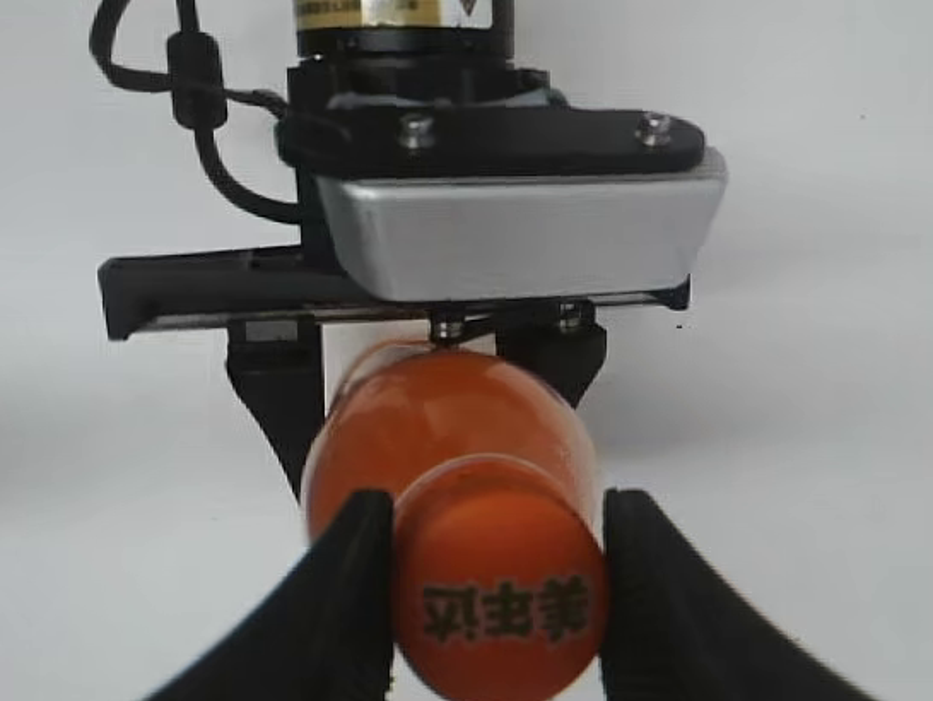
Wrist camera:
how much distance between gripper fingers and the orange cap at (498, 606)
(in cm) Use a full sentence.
The orange cap at (498, 606) is located 1.6 cm from the end effector's fingertips.
